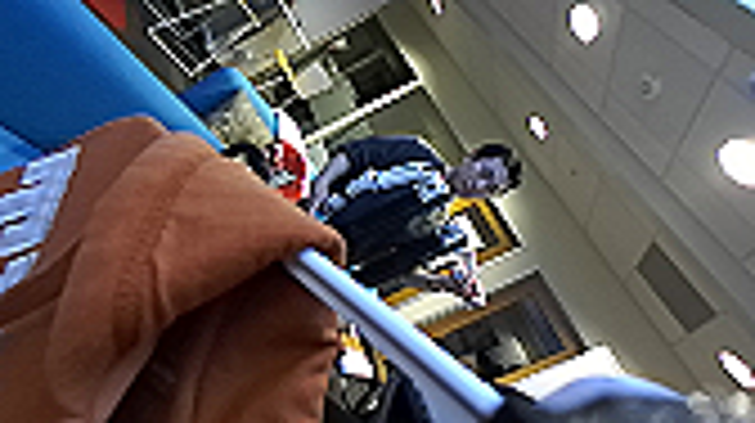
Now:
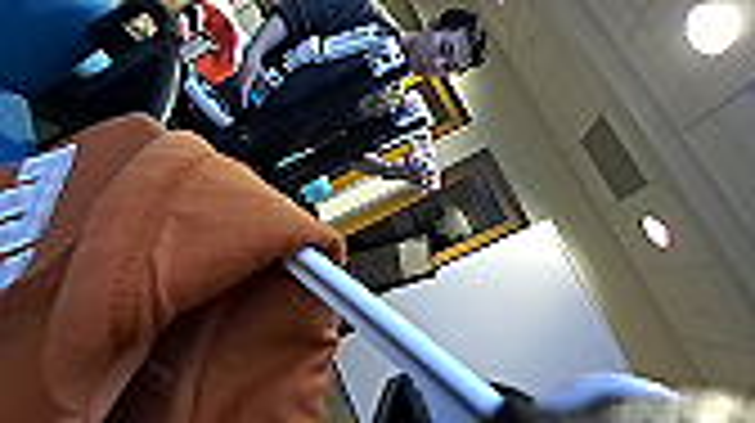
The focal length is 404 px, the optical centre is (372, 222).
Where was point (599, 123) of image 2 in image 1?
[653, 250]
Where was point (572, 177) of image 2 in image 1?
[633, 306]
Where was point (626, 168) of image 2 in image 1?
[690, 297]
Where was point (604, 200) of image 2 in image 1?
[671, 330]
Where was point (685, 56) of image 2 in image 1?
[724, 186]
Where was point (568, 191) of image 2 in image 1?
[630, 320]
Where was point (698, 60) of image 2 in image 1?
[738, 191]
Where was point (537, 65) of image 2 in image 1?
[583, 195]
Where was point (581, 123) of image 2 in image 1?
[635, 250]
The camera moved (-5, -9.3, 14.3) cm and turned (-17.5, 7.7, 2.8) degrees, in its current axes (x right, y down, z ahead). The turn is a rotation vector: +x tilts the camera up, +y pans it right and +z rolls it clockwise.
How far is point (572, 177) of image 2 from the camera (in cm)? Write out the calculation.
Match in image 1: (633, 306)
Lens distortion: small
With the camera's turn undone = (633, 306) rotated by (17.5, -7.7, -2.8) degrees = (560, 169)
Parallax in x = 560 - 572 = -12 px
Pixels from centre = 560 - 372 = 188 px
Depth = (focal length × move right - pixels from centre × move ahead) / parallax = (404 × (-5) - 188 × 14.3) / (-12) = (-2020 - 2688.4) / (-12) = -4708.4 / (-12) = 392.4 cm
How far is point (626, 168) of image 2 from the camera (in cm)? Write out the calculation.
Match in image 1: (690, 297)
Lens distortion: small
With the camera's turn undone = (690, 297) rotated by (17.5, -7.7, -2.8) degrees = (609, 158)
Parallax in x = 609 - 626 = -17 px
Pixels from centre = 609 - 372 = 237 px
Depth = (focal length × move right - pixels from centre × move ahead) / parallax = (404 × (-5) - 237 × 14.3) / (-17) = (-2020 - 3389.1) / (-17) = -5409.1 / (-17) = 318.2 cm
